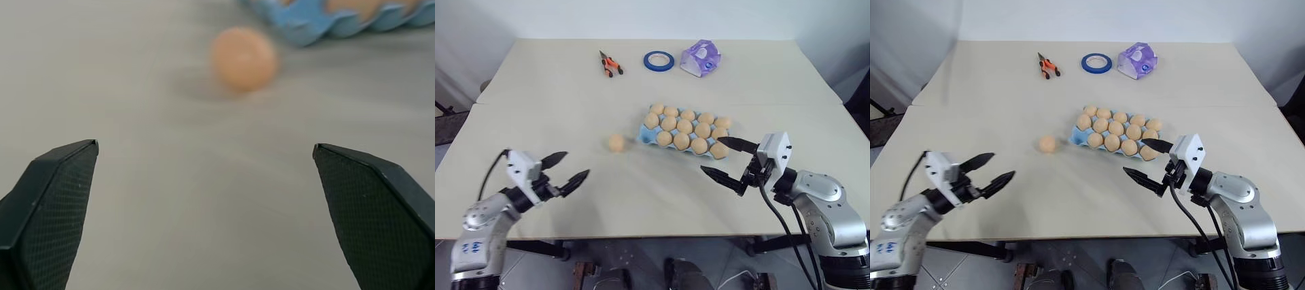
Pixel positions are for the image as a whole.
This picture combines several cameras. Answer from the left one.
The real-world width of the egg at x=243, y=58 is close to 44 mm.
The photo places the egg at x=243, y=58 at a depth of 213 mm.
